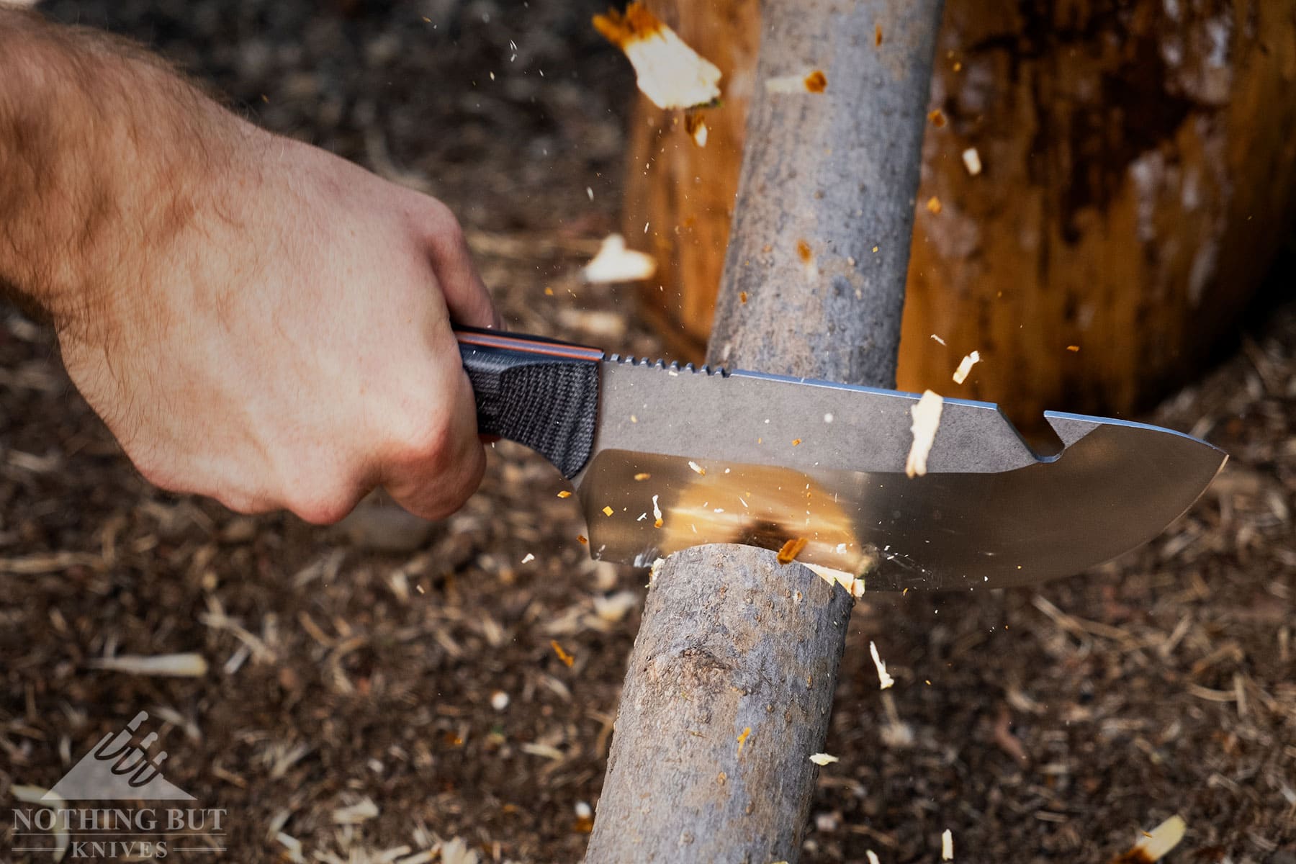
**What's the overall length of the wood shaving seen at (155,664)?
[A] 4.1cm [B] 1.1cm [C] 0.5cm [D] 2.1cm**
[A] 4.1cm

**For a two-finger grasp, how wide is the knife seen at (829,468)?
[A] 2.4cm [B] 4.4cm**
[B] 4.4cm

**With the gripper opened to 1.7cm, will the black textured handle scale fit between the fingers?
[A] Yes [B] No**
[B] No

